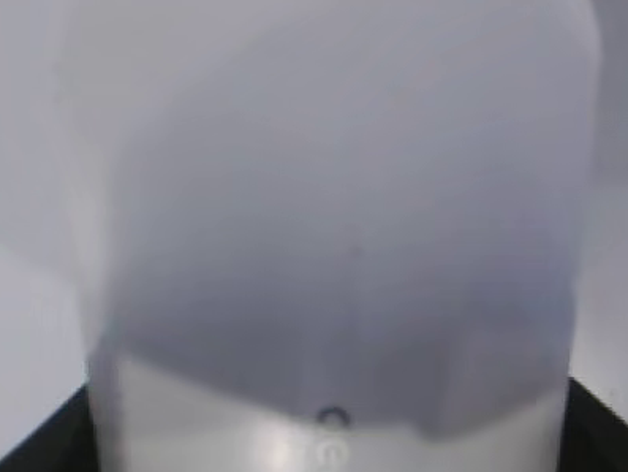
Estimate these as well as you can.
Q1. So how far is point x=176, y=260 from the white rounded-rectangle plastic eraser at x=336, y=287 (meters)?
A1. 0.019 m

Q2. So how far is point x=37, y=436 from point x=102, y=92 (meters)?
A2. 0.043 m

Q3. So how far is point x=30, y=187 from point x=306, y=289 (meters)?
A3. 0.135 m

Q4. So how far is point x=424, y=290 from point x=336, y=293 (meters)?
A4. 0.011 m

Q5. How far away does the white rounded-rectangle plastic eraser at x=336, y=287 sit from the point where this was shot (meters)?
A5. 0.092 m

Q6. depth of point x=424, y=290
Measure in meters.
A6. 0.093 m

Q7. quick q: point x=306, y=289 under 0.2 m from the cam?
A7. Yes

Q8. I'd like the distance from the camera to point x=102, y=92. Measure in meters.
A8. 0.087 m

